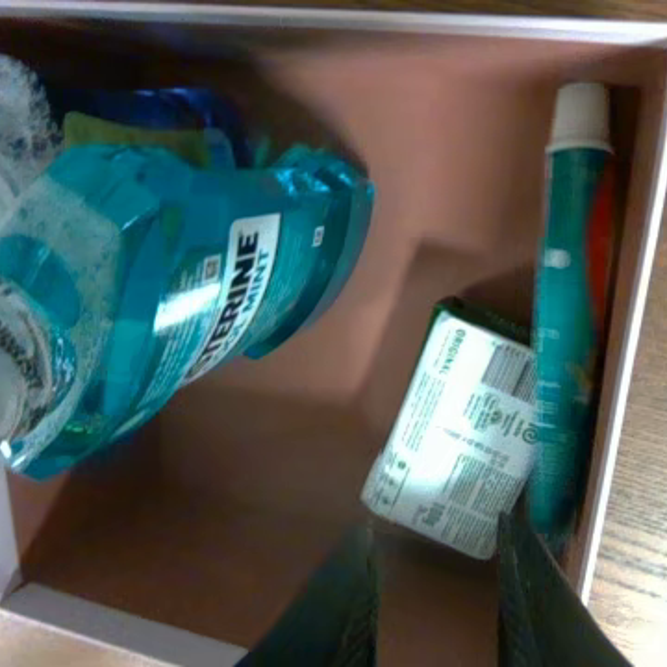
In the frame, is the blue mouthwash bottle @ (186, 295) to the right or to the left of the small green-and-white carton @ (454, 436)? Left
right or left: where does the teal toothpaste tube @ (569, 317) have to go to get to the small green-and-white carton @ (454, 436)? Left
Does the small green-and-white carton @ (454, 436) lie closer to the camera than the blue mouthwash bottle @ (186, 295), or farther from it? Farther
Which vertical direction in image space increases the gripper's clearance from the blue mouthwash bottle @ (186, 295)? Down
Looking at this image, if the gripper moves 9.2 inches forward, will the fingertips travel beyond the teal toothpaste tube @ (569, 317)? Yes
